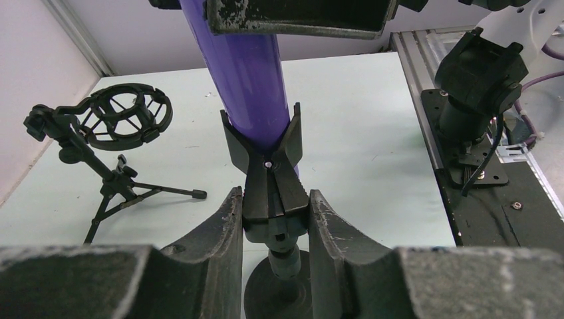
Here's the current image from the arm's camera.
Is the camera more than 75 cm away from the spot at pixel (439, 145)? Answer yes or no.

no

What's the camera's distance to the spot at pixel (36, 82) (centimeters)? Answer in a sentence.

The camera sees the spot at pixel (36, 82) at a depth of 58.3 cm.

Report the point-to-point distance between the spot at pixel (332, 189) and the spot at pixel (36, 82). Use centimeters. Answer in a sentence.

The spot at pixel (36, 82) lies at a distance from the spot at pixel (332, 189) of about 63.7 cm.

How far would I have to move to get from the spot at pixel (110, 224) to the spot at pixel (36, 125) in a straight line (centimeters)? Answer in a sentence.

The distance separating the spot at pixel (110, 224) and the spot at pixel (36, 125) is roughly 19.6 cm.

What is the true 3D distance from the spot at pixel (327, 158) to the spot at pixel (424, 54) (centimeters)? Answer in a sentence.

Measured point to point, the spot at pixel (327, 158) and the spot at pixel (424, 54) are 32.9 cm apart.

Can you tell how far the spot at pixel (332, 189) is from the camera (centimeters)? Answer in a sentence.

From the viewpoint of this photo, the spot at pixel (332, 189) is 41.5 cm away.

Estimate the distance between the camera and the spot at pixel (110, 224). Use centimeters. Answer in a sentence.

From the lens, the spot at pixel (110, 224) is about 43.1 cm away.

